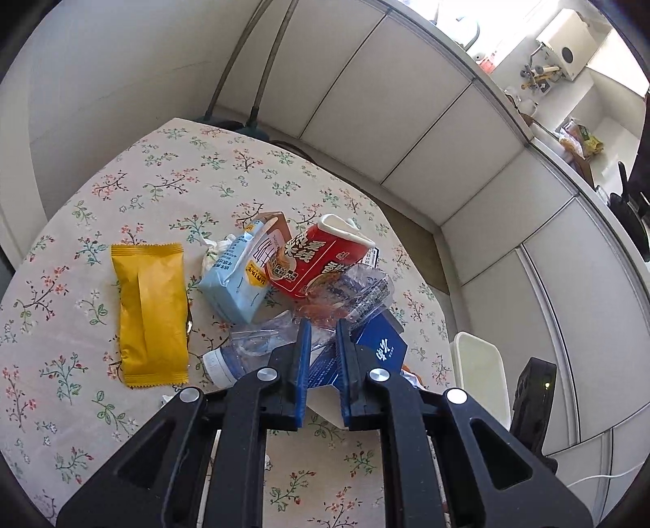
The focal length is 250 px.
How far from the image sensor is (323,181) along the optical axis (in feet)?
1.414

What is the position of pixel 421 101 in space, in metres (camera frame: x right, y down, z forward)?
(0.354, -0.605, 0.733)

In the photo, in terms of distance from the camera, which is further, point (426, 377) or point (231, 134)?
point (231, 134)

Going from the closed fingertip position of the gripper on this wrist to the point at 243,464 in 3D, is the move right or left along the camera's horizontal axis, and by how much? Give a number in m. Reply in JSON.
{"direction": "left", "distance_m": 0.018}

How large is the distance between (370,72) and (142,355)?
96.1 centimetres

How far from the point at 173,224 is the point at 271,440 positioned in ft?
0.805

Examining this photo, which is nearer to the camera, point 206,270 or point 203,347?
point 203,347

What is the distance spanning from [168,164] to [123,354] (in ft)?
0.859

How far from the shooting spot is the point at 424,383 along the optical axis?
1.011 feet

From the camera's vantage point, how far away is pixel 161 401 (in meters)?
0.150

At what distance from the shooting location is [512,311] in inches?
26.24

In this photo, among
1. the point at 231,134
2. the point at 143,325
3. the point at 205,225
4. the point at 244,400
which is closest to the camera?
the point at 244,400

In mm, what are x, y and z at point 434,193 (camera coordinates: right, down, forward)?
(502, -329, 1041)

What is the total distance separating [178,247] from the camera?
0.691 feet

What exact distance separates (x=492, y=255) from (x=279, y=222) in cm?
90.2

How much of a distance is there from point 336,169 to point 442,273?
2.201 ft

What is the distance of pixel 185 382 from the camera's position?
17.1 cm

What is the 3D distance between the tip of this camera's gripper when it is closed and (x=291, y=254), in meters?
0.093

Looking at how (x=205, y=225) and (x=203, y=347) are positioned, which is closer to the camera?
(x=203, y=347)

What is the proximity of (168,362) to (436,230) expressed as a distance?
4.216ft

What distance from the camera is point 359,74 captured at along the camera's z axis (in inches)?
26.94

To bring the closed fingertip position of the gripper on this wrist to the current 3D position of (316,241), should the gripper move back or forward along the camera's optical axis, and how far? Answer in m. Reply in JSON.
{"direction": "forward", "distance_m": 0.063}

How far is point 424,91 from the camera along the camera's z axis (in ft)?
2.299

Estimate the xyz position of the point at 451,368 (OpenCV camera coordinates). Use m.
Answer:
(0.210, 0.170, 0.353)

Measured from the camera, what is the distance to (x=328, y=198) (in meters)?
0.411

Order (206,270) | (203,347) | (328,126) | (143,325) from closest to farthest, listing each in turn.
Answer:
1. (143,325)
2. (203,347)
3. (206,270)
4. (328,126)

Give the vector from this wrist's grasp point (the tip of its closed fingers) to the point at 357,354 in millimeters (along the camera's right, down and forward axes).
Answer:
(13, -1, -40)
